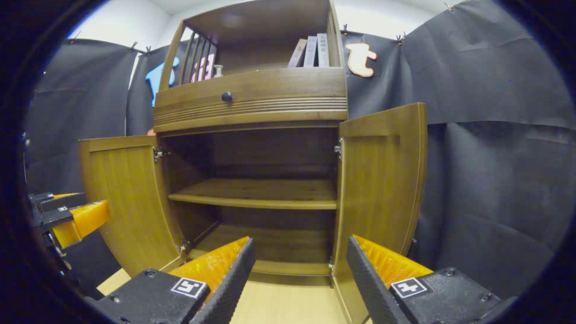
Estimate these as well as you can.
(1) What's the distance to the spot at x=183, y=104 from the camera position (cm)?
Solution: 44.1
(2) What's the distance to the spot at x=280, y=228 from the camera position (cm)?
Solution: 82.8
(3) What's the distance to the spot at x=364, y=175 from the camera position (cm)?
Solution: 28.9
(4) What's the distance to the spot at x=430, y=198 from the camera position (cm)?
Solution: 79.6
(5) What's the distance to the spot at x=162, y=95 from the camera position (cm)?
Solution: 44.2
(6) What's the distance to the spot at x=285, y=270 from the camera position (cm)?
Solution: 52.4
